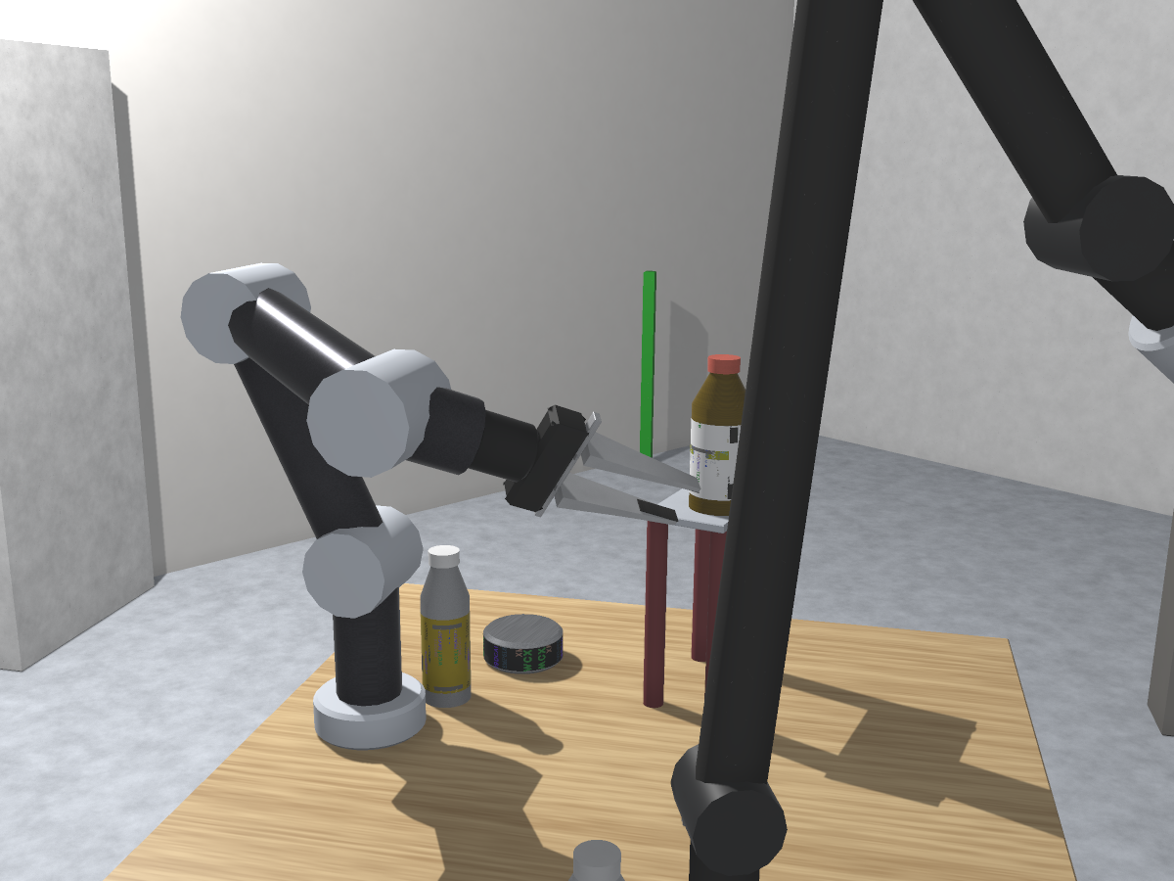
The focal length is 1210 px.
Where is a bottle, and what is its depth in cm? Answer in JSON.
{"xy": [445, 630], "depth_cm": 116.5}
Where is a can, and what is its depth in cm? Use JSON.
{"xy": [522, 643], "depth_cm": 125.1}
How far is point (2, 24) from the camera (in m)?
2.760
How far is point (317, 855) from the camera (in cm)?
94.5
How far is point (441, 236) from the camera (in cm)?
369.5
